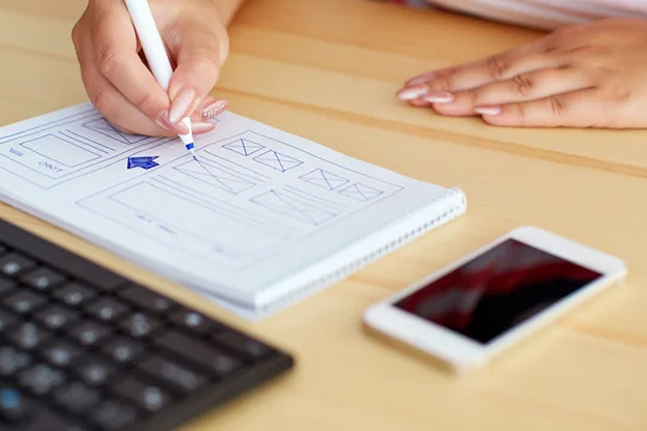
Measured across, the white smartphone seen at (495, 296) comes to 49 mm.
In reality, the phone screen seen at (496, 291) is 40 mm wide.
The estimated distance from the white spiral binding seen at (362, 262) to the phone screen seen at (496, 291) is 78 mm.
